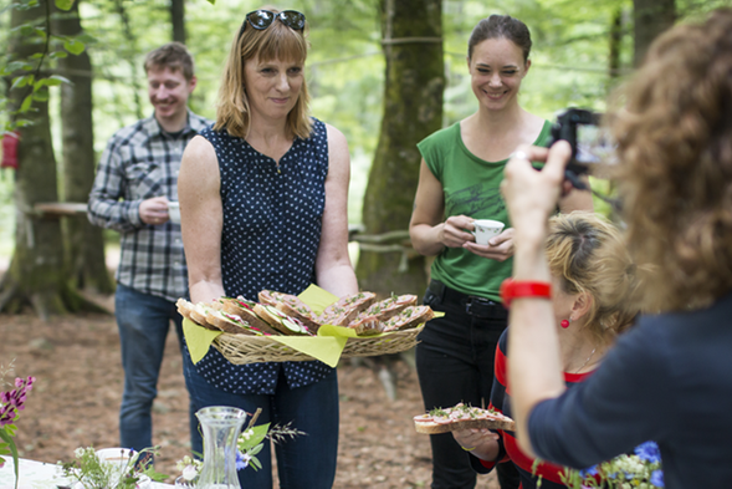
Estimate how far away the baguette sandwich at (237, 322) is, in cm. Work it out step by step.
Opposite edges: (205, 316), (262, 333)
True size ≈ 16.4 cm
Size in the image = √((262 - 205)² + (333 - 316)²) = 59 px
Focal length ≈ 650 px
Depth = focal length · true size / size in the image = 650 · 16.4 / 59 = 180.7 cm
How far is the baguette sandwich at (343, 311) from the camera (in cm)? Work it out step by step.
Opposite edges: (317, 321), (375, 294)
True size ≈ 19.8 cm
Size in the image = √((375 - 317)² + (321 - 294)²) = 64 px
Depth = focal length · true size / size in the image = 650 · 19.8 / 64 = 201.1 cm
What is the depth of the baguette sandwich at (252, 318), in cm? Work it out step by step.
Opposite edges: (219, 298), (278, 331)
True size ≈ 19.4 cm
Size in the image = √((278 - 219)² + (331 - 298)²) = 68 px
Depth = focal length · true size / size in the image = 650 · 19.4 / 68 = 185.4 cm
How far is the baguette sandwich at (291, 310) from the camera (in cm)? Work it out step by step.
Opposite edges: (260, 291), (319, 325)
True size ≈ 20.4 cm
Size in the image = √((319 - 260)² + (325 - 291)²) = 68 px
Depth = focal length · true size / size in the image = 650 · 20.4 / 68 = 195.0 cm
